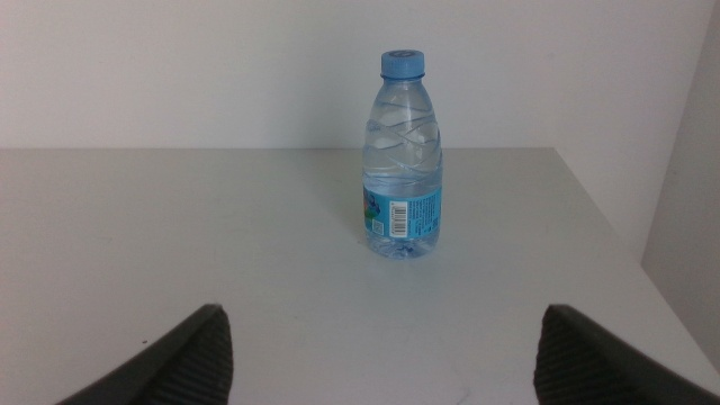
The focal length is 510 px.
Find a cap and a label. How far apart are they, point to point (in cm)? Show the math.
Cap: pixel (403, 62), depth ~ 34.8 cm
Label: pixel (402, 210), depth ~ 38.3 cm
Offset across the image ~ 10.2 cm
Depth offset = 38.3 - 34.8 = 3.5 cm
Straight-line distance = sqrt(offset across the image**2 + depth offset**2) = sqrt(10.2**2 + 3.5**2) = 10.8 cm
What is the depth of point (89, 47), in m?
0.590
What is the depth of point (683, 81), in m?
0.562
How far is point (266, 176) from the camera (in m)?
0.577
